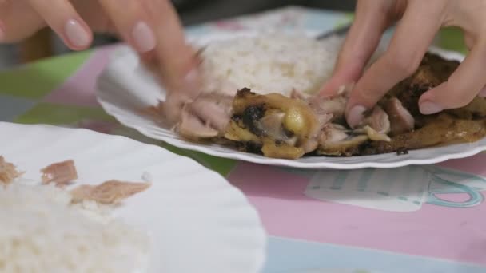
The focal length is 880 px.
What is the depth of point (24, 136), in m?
0.461
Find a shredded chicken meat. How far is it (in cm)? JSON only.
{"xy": [108, 191], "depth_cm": 41.3}
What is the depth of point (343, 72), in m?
0.538
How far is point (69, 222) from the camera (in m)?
0.390
